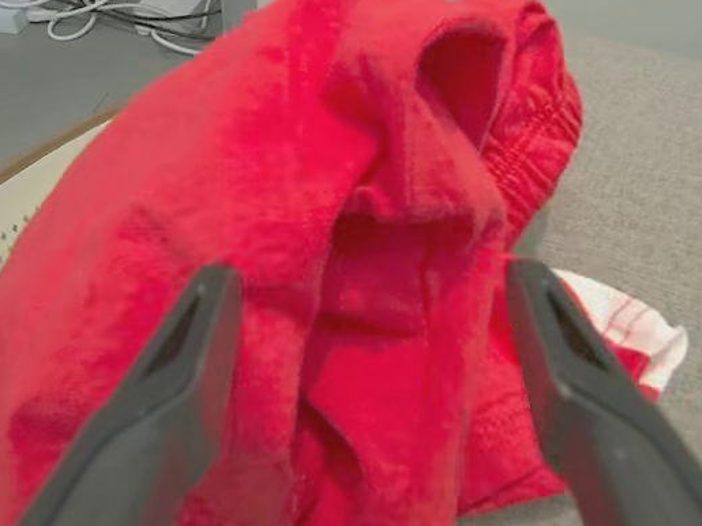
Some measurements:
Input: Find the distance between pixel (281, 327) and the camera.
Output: Roughly 10.7 cm from the viewpoint.
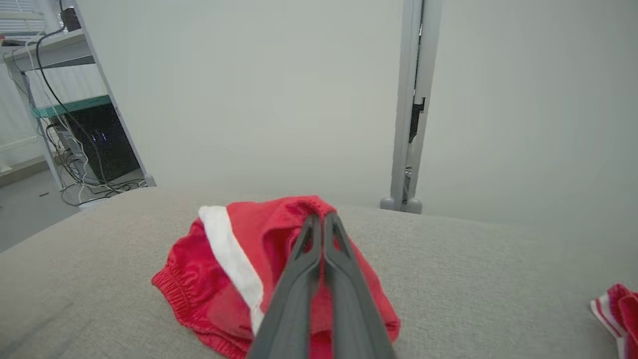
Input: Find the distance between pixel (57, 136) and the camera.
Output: Roughly 150.7 cm from the viewpoint.
